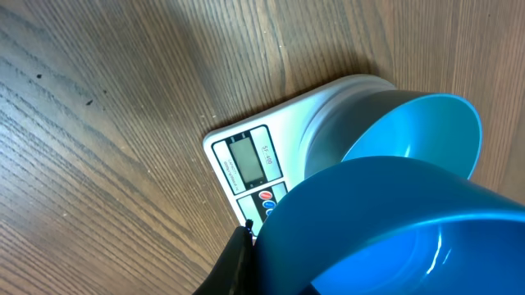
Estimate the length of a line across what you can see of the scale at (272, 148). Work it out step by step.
Actual size ≈ 17.4 cm
Edge pixels: (224, 192), (353, 75)
Size in the image = sqrt((353 - 224)^2 + (192 - 75)^2) = 174 px
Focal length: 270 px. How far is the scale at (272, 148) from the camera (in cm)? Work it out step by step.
Distance from the camera = focal length * actual size / size in the image = 270 * 17.4 / 174 = 27.0 cm
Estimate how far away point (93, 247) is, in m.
0.264
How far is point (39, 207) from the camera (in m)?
0.228
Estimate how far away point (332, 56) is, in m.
0.262
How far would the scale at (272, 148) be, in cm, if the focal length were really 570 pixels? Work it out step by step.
Distance from the camera = focal length * actual size / size in the image = 570 * 17.4 / 174 = 57.0 cm
